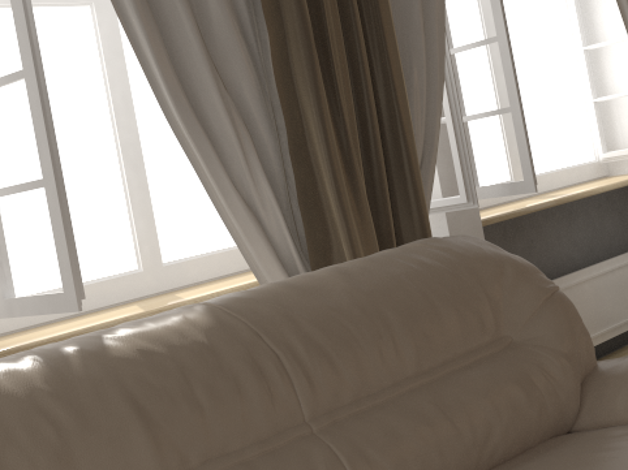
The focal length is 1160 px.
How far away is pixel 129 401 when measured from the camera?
1.90m

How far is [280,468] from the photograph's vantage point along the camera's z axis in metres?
1.98

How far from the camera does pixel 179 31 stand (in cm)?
296

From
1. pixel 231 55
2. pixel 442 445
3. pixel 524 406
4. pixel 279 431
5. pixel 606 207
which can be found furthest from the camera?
pixel 606 207

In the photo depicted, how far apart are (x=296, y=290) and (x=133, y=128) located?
1693 millimetres

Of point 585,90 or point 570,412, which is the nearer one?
point 570,412

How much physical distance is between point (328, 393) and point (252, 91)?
1.19 meters

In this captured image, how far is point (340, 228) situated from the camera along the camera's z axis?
3.10 meters

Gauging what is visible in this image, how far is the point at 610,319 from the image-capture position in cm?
534

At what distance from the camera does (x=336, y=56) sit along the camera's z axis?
3269mm

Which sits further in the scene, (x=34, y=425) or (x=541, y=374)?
(x=541, y=374)

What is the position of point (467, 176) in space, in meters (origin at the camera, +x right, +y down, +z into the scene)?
(0.53, -0.20, 4.00)

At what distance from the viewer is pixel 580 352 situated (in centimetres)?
260

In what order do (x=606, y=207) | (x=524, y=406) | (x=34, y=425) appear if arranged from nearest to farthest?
(x=34, y=425), (x=524, y=406), (x=606, y=207)

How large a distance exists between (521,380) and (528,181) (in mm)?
1956

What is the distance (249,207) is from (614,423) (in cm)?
111

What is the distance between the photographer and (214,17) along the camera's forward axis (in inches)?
120

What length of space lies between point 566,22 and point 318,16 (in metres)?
2.92

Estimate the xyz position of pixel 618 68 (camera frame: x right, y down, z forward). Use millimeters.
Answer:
(1544, -843, 5724)

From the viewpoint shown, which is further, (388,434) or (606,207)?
(606,207)

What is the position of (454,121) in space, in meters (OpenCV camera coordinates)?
(0.49, -0.39, 3.99)

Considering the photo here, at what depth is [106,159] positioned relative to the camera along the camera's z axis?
3.86m

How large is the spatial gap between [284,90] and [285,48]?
0.38ft
